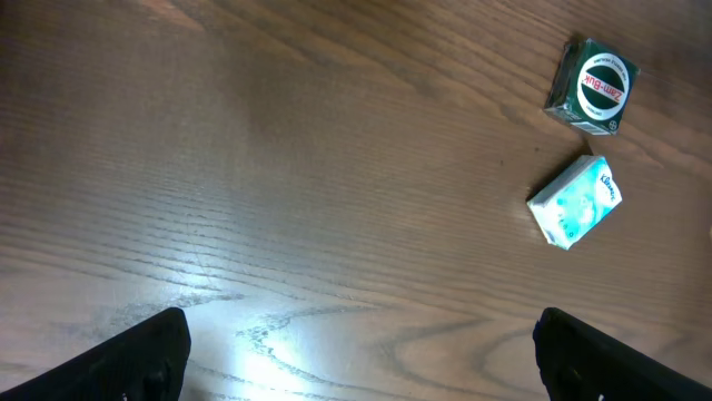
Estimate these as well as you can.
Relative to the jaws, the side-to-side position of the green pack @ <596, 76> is 203 mm right.
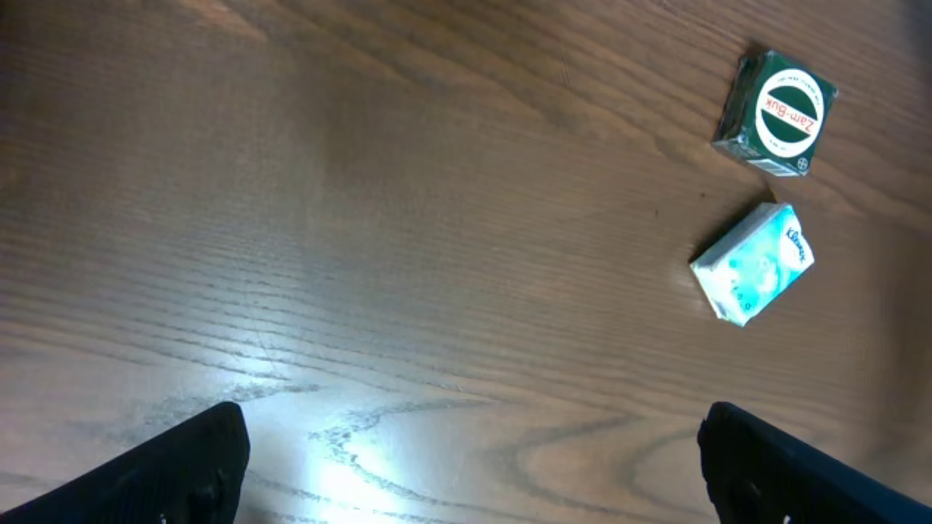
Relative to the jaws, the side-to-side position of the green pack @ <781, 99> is 205 mm right.
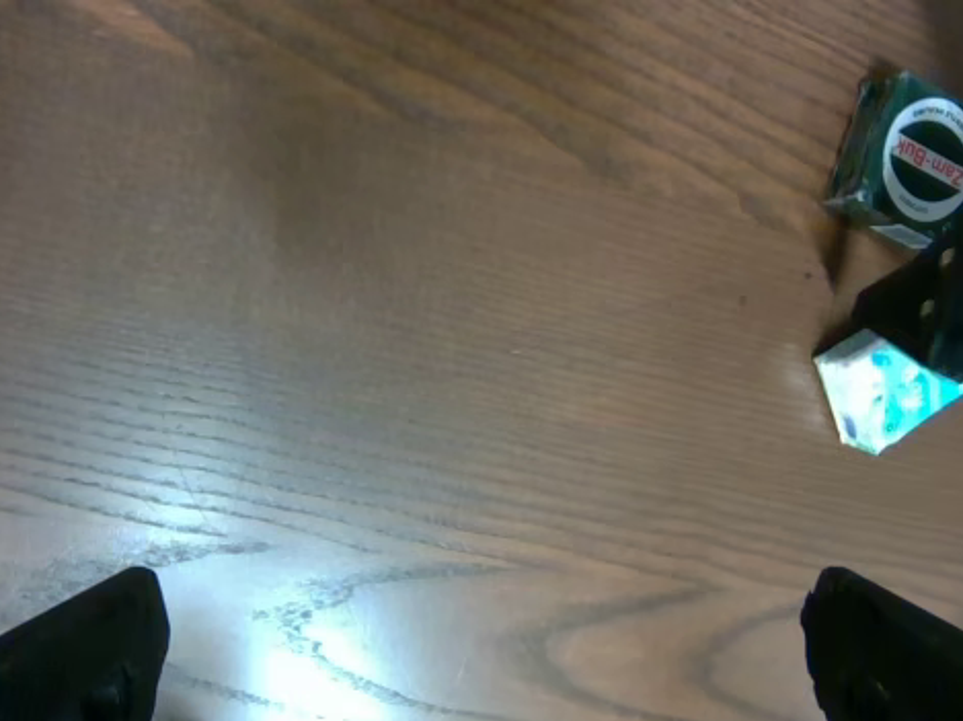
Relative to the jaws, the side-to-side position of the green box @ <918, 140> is 204 mm right.
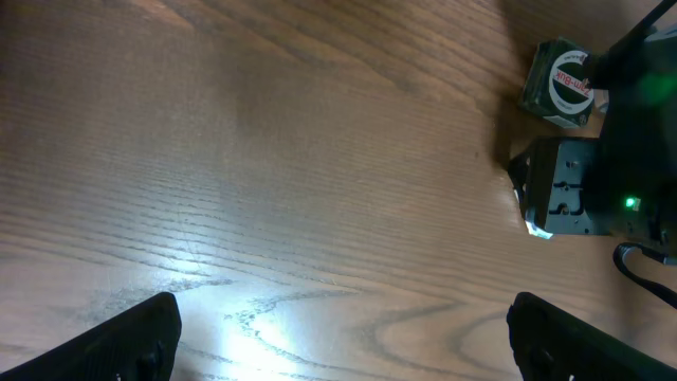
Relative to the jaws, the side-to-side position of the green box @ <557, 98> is 196 mm right.
